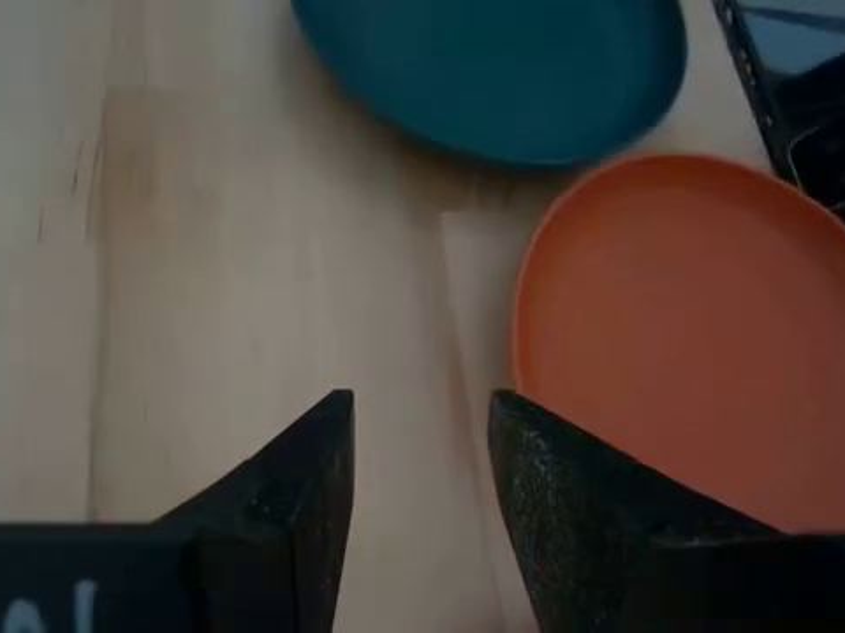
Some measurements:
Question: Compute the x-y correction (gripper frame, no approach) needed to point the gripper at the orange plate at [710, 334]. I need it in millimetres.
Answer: 143 right, then 40 down

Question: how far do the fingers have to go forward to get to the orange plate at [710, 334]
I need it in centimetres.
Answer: 14.9

